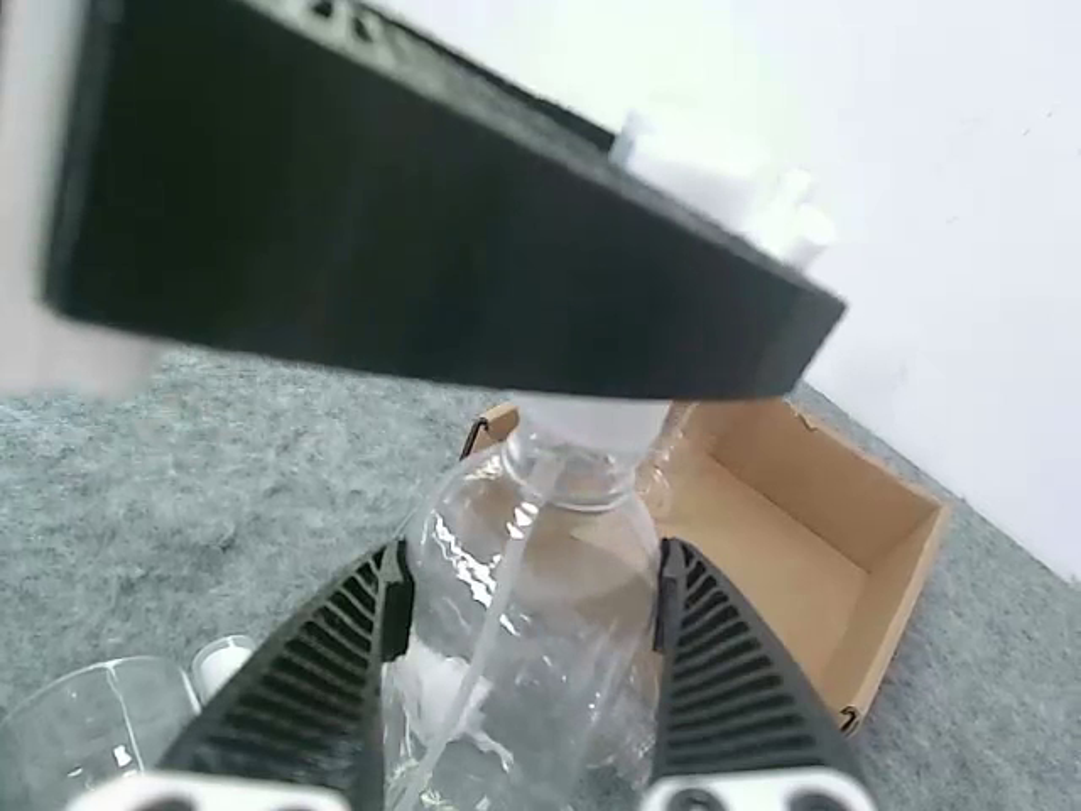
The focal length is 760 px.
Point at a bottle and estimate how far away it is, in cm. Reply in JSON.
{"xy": [519, 693], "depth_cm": 12.6}
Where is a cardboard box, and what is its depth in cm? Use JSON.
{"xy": [828, 541], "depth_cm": 35.6}
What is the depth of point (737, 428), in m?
0.361
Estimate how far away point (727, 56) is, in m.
0.468
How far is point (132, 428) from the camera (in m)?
0.274
